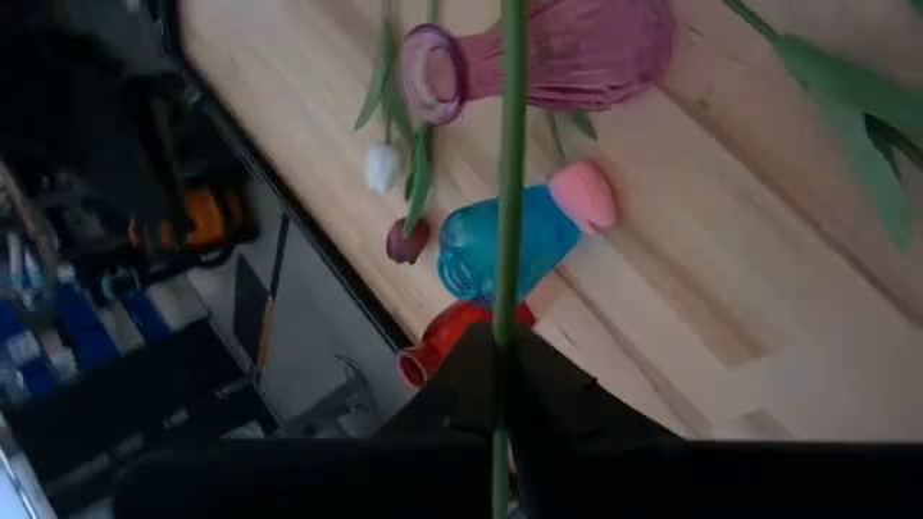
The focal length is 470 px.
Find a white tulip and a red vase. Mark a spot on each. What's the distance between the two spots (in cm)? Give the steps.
White tulip: at (382, 160), depth ≈ 40.7 cm
Red vase: at (421, 358), depth ≈ 34.5 cm
Difference across the image ≈ 16.4 cm
Depth difference = 40.7 - 34.5 = 6.2 cm
Straight-line distance = √(difference across the image² + depth difference²) = √(16.4² + 6.2²) = 17.5 cm
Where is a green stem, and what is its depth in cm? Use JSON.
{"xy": [765, 29], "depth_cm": 21.2}
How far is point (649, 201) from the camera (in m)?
0.284
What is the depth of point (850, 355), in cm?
24.2
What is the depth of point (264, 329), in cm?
369.7
